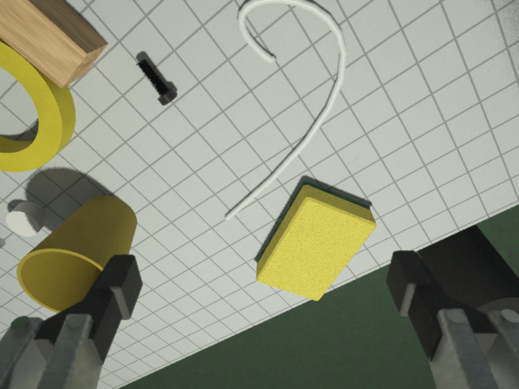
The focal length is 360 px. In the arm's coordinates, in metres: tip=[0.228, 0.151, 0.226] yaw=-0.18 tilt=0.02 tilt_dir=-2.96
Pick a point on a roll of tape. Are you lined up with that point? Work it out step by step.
Roll of tape: at (47, 105)
Spot straight below the gripper: (266, 99)
Offset right in the picture: about -0.167 m
Offset up in the picture: about 0.003 m
Picture right, in the arm's axes = (cos(yaw), sin(yaw)) = (cos(-0.18), sin(-0.18)) = (0.984, -0.179)
Picture up, in the arm's axes = (-sin(yaw), cos(yaw)) = (0.179, 0.984)
Move = offset right * picture right + offset up * picture up = -0.167 * (0.984, -0.179) + 0.003 * (0.179, 0.984) = (-0.164, 0.033) m
Goal = tip + move = (0.228, 0.151) + (-0.164, 0.033) = (0.064, 0.184) m
Length of the move = sqrt((-0.164)^2 + 0.033^2) = 0.167 m
Lined up (within 0.02 m)? 0.167 >= 0.02, so no
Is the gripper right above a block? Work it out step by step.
Block: at (47, 37)
Spot straight below the gripper: (266, 99)
Offset right in the picture: about -0.142 m
Offset up in the picture: about 0.053 m
Picture right, in the arm's axes = (cos(yaw), sin(yaw)) = (cos(-0.18), sin(-0.18)) = (0.984, -0.179)
Picture up, in the arm's axes = (-sin(yaw), cos(yaw)) = (0.179, 0.984)
Move = offset right * picture right + offset up * picture up = -0.142 * (0.984, -0.179) + 0.053 * (0.179, 0.984) = (-0.130, 0.078) m
Goal = tip + move = (0.228, 0.151) + (-0.130, 0.078) = (0.098, 0.229) m
Length of the move = sqrt((-0.130)^2 + 0.078^2) = 0.152 m
Lined up (within 0.02 m)? 0.152 >= 0.02, so no
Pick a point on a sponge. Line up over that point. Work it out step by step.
Sponge: at (314, 242)
Spot straight below the gripper: (266, 99)
Offset right in the picture: about 0.045 m
Offset up in the picture: about -0.124 m
Picture right, in the arm's axes = (cos(yaw), sin(yaw)) = (cos(-0.18), sin(-0.18)) = (0.984, -0.179)
Picture up, in the arm's axes = (-sin(yaw), cos(yaw)) = (0.179, 0.984)
Move = offset right * picture right + offset up * picture up = 0.045 * (0.984, -0.179) + (-0.124) * (0.179, 0.984) = (0.022, -0.130) m
Goal = tip + move = (0.228, 0.151) + (0.022, -0.130) = (0.250, 0.021) m
Length of the move = sqrt(0.022^2 + (-0.130)^2) = 0.132 m
Lined up before moving (within 0.02 m)? 0.132 >= 0.02, so no
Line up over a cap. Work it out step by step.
Cap: at (27, 219)
Spot straight below the gripper: (266, 99)
Offset right in the picture: about -0.229 m
Offset up in the picture: about -0.109 m
Picture right, in the arm's axes = (cos(yaw), sin(yaw)) = (cos(-0.18), sin(-0.18)) = (0.984, -0.179)
Picture up, in the arm's axes = (-sin(yaw), cos(yaw)) = (0.179, 0.984)
Move = offset right * picture right + offset up * picture up = -0.229 * (0.984, -0.179) + (-0.109) * (0.179, 0.984) = (-0.245, -0.066) m
Goal = tip + move = (0.228, 0.151) + (-0.245, -0.066) = (-0.017, 0.085) m
Length of the move = sqrt((-0.245)^2 + (-0.066)^2) = 0.254 m
Lined up before moving (within 0.02 m)? 0.254 >= 0.02, so no
